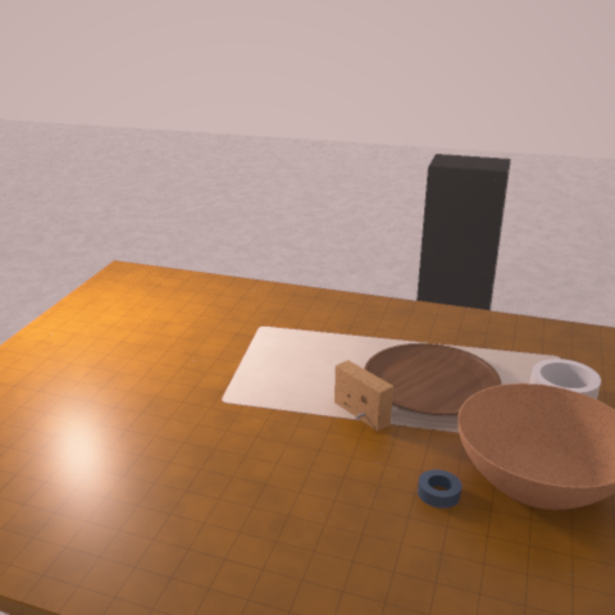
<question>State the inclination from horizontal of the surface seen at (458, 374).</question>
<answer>0°</answer>
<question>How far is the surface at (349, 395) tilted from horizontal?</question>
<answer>90°</answer>
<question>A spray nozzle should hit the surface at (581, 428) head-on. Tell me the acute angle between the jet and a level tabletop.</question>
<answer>35°</answer>
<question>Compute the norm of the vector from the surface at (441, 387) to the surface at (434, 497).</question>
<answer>28.7 centimeters</answer>
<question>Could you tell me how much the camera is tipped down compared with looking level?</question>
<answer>27°</answer>
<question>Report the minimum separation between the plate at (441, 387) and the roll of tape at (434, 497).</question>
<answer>13.5 centimeters</answer>
